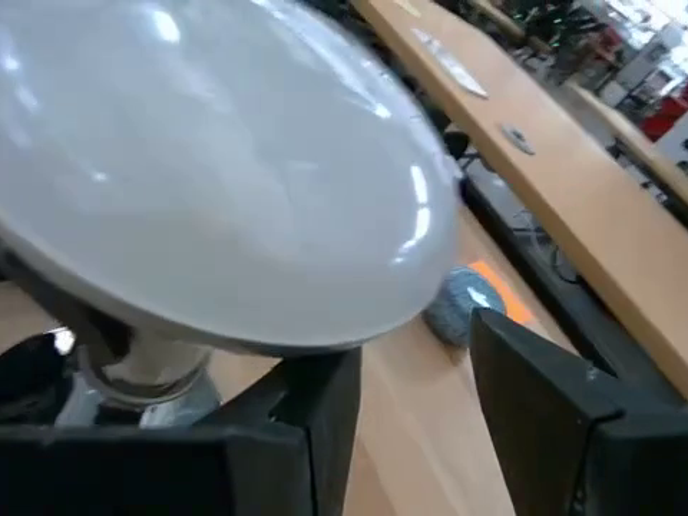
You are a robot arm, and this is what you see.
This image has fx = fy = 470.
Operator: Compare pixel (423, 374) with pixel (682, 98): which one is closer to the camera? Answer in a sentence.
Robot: Pixel (423, 374) is closest.
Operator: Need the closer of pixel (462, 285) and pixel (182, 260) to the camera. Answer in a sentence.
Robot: The closer one is pixel (182, 260).
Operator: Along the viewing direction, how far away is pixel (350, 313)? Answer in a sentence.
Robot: That's 83 mm.
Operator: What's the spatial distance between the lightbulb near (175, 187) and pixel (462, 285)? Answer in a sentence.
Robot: It comes to 300 mm.
